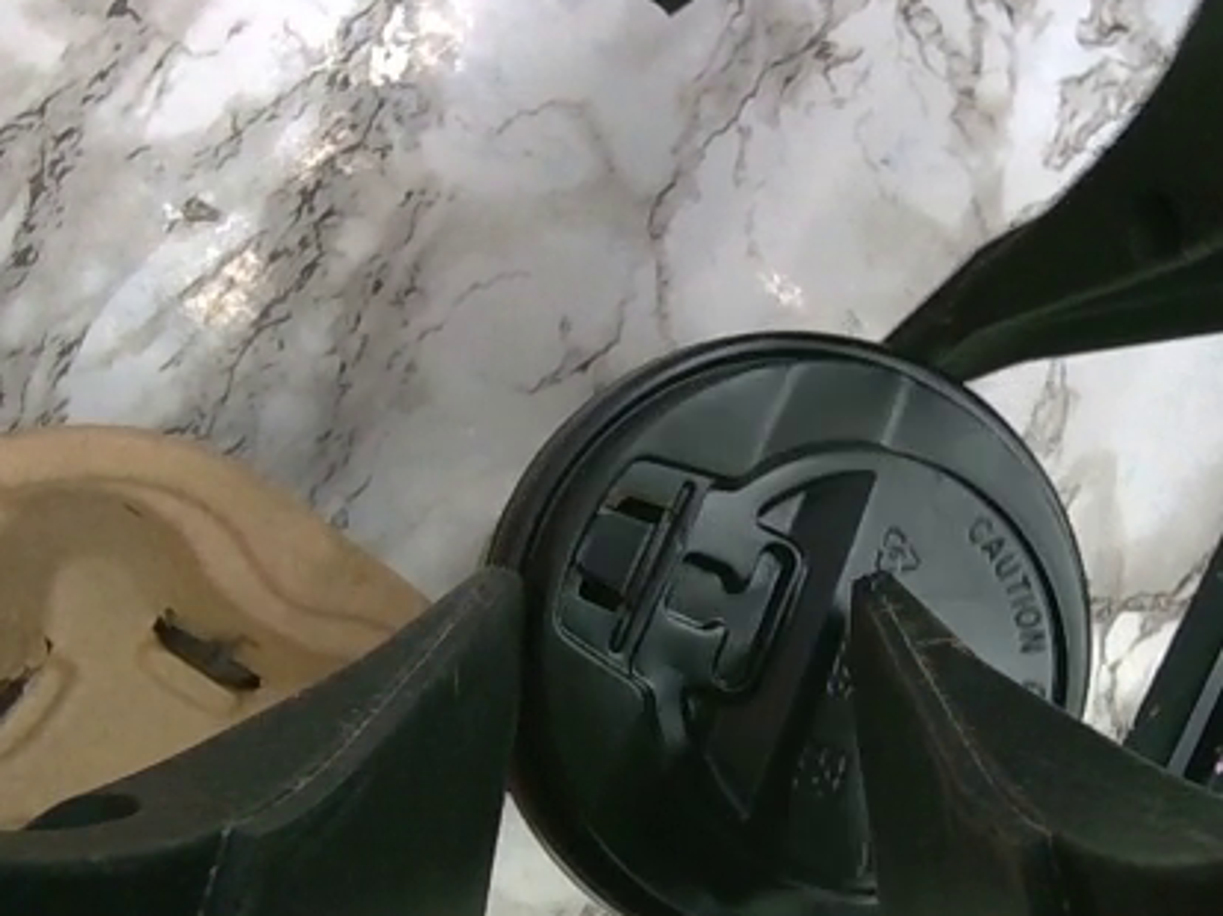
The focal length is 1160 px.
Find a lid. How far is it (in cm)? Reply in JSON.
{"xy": [964, 533], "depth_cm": 16.4}
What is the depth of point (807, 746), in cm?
15.1
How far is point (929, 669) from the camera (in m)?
0.107
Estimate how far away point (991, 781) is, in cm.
8.1
